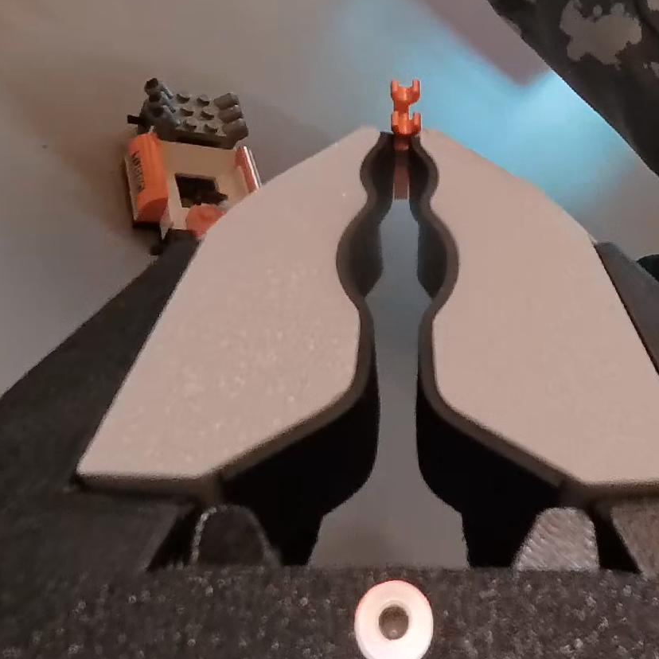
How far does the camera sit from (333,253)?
0.304 ft

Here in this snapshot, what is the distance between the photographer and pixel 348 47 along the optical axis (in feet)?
1.237

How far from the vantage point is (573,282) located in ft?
0.281

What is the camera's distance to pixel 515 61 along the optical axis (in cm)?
50.3

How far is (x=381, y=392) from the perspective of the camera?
236 mm

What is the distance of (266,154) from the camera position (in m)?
0.282

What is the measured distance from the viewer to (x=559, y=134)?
0.447 m

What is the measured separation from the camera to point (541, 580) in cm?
5.6
